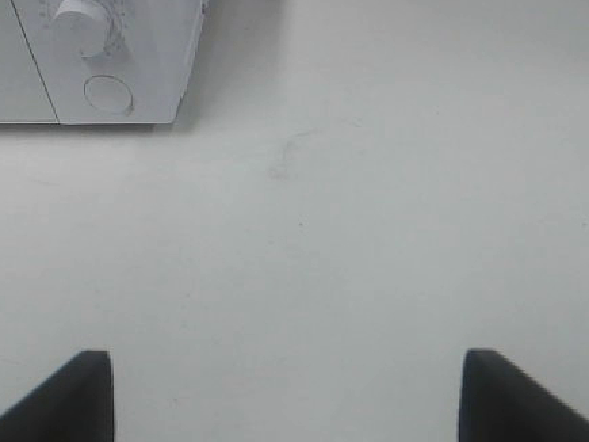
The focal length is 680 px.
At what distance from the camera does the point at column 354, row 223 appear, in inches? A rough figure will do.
19
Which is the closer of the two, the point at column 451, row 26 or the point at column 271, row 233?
point at column 271, row 233
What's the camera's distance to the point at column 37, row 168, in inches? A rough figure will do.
21
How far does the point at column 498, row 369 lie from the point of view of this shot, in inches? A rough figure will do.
4
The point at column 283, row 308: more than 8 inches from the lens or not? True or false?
True.
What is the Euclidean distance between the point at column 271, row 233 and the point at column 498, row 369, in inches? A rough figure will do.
14
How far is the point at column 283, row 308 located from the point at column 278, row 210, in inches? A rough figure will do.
3
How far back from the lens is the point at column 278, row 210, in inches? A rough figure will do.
19
